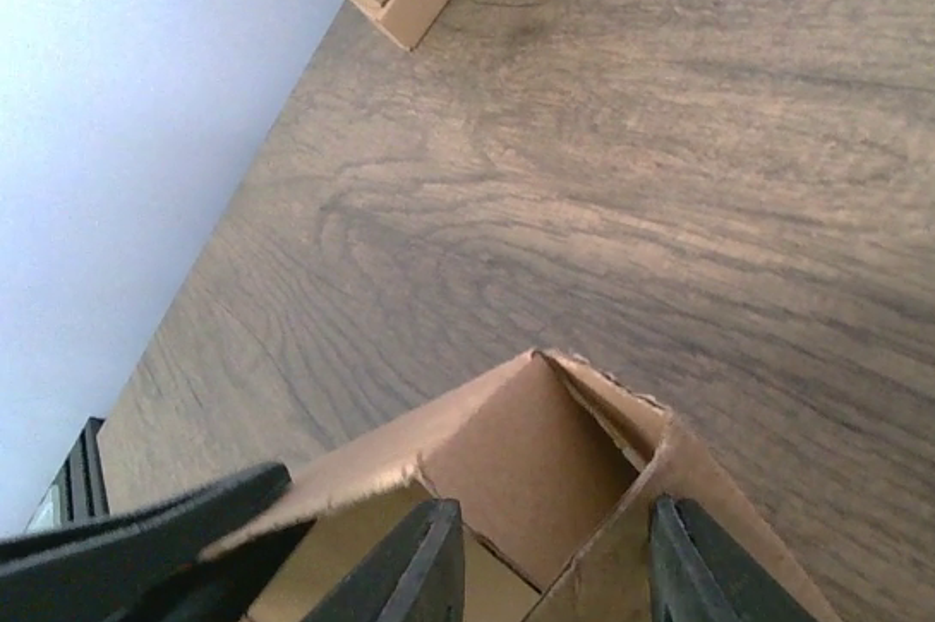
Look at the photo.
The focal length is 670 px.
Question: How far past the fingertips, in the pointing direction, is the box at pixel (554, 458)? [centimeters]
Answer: 4.2

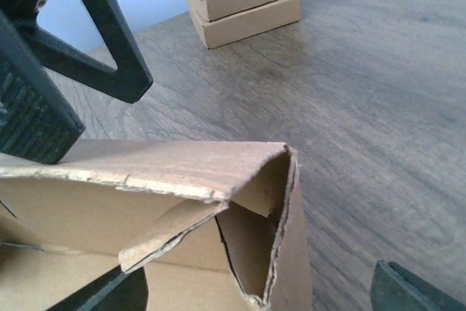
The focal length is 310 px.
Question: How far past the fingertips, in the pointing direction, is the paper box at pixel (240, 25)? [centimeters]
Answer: 37.3

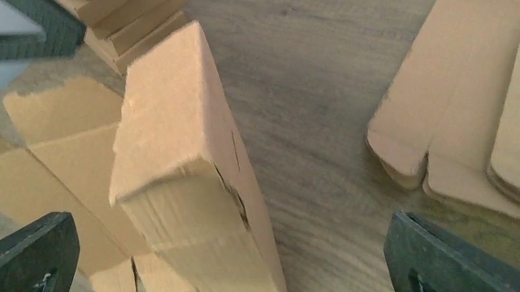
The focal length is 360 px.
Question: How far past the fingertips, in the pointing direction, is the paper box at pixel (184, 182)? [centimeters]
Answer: 3.1

